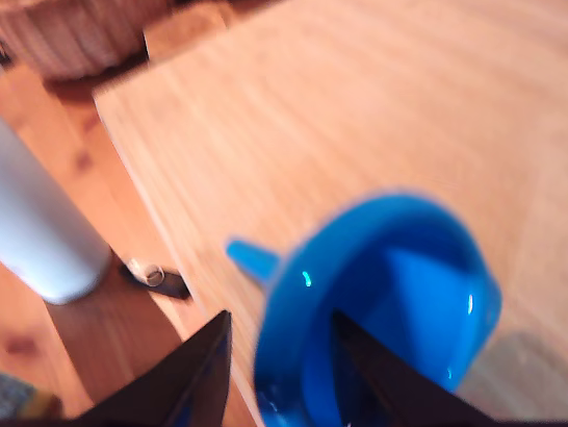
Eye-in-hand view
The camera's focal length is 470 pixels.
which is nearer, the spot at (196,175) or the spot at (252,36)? spot at (196,175)
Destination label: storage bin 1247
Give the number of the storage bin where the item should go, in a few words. Bin 1247
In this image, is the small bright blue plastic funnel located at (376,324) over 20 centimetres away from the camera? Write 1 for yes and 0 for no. 0
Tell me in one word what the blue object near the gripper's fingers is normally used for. pouring
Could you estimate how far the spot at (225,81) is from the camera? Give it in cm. 31.6
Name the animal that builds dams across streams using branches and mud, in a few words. The beaver
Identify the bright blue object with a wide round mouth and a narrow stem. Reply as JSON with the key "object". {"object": "funnel"}
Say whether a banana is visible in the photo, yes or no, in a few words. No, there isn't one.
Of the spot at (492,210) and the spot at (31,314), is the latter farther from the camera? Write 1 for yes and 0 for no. 1
